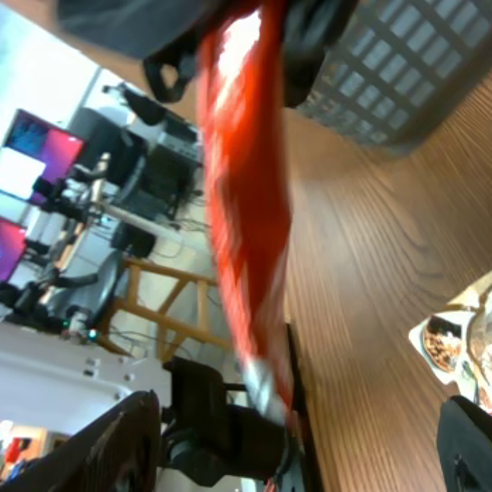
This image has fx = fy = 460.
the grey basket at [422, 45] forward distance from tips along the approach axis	38.8 centimeters.
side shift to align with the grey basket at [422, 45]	10.7 centimeters to the right.
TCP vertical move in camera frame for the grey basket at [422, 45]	Up.
